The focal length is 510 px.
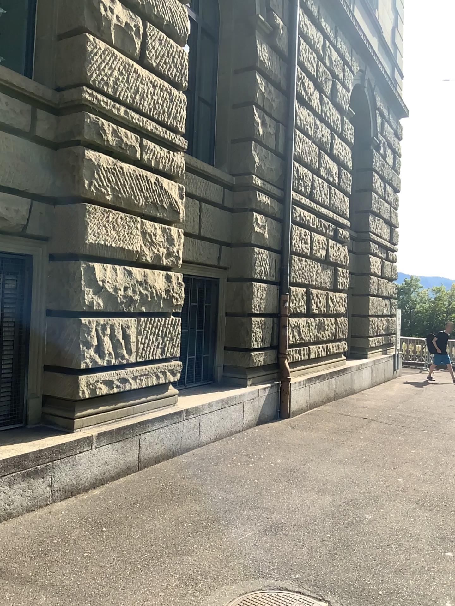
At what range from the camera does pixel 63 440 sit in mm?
4148

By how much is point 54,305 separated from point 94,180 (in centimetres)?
120

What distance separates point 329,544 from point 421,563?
0.63 m

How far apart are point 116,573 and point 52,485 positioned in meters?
1.18

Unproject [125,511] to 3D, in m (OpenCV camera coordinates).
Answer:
(-0.79, 1.67, 3.94)

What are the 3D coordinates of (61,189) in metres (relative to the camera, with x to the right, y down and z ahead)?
(-1.51, -0.98, 4.63)

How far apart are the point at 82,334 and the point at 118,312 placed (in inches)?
18.7

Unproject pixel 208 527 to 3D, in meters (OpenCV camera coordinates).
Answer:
(-0.13, 1.73, 3.77)

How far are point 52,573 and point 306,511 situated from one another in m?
2.10

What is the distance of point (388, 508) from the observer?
4371 mm

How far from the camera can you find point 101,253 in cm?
468

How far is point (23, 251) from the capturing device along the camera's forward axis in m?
4.36

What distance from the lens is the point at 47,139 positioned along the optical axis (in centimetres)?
459

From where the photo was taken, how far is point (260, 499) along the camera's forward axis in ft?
14.5

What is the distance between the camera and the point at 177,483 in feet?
15.2

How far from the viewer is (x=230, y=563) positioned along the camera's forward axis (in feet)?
10.8

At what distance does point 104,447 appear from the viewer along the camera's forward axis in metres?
4.55
